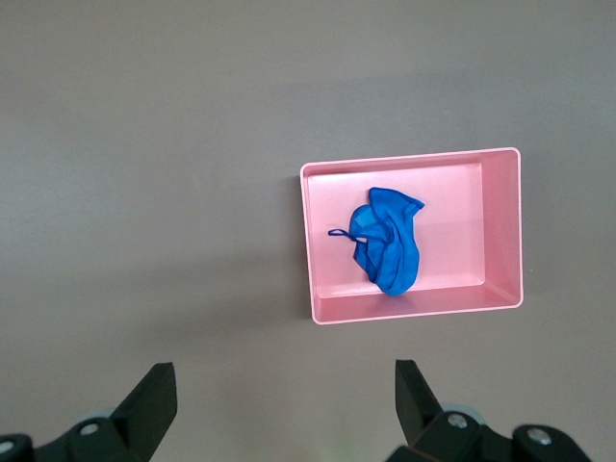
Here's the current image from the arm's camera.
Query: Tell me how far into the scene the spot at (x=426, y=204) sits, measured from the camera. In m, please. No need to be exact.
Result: It's roughly 0.64 m from the lens.
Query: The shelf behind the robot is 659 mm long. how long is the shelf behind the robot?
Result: 659 mm
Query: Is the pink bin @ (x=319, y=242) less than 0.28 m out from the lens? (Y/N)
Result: N
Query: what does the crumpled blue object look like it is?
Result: It looks like a piece of blue fabric with a thin loop on it.
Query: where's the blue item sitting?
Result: It's inside the pink bin.
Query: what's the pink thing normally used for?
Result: It's normally used for holding or storing small items.
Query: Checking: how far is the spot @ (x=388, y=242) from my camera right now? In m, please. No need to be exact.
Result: 0.61 m, roughly.
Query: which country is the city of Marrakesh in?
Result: Morocco
